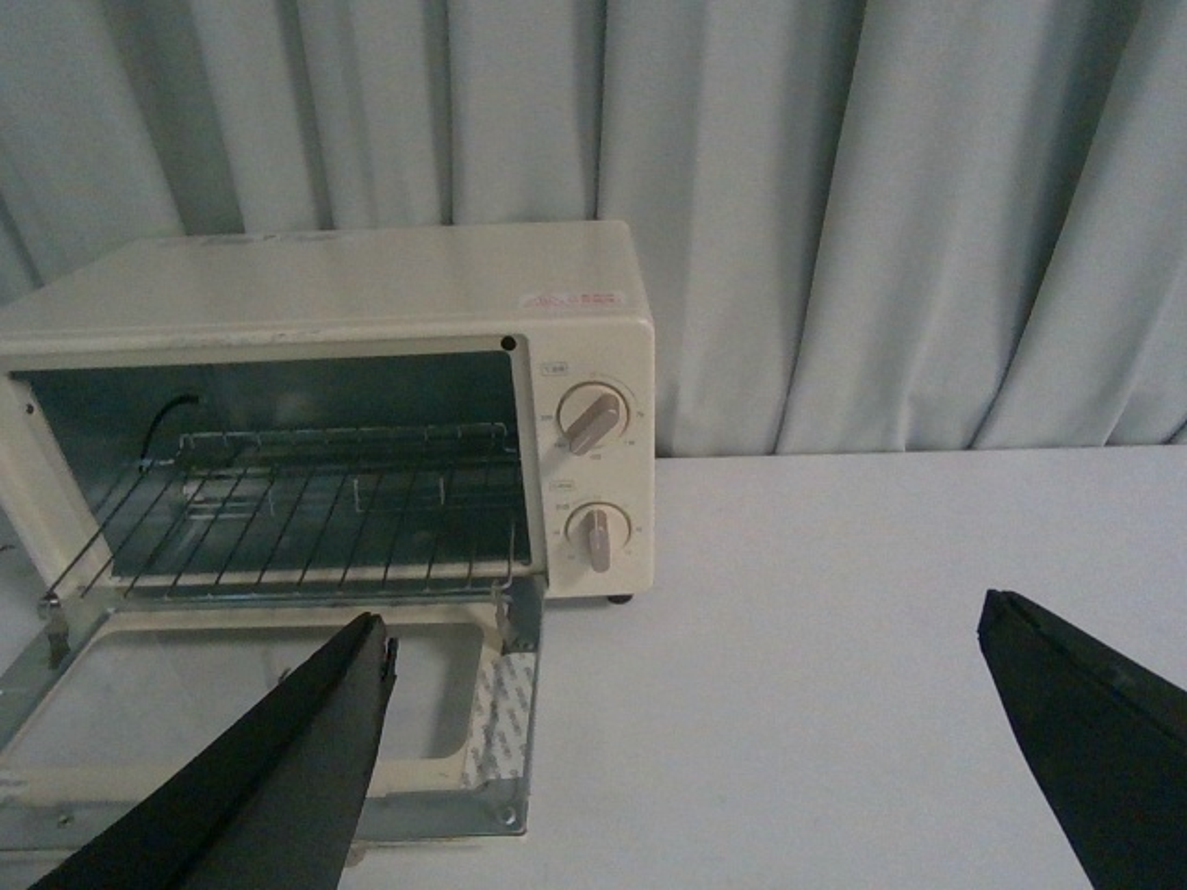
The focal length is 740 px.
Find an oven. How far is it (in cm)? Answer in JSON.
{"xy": [273, 436], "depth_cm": 54.5}
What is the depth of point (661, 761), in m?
0.379
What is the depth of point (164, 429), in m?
0.509
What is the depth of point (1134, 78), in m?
0.448
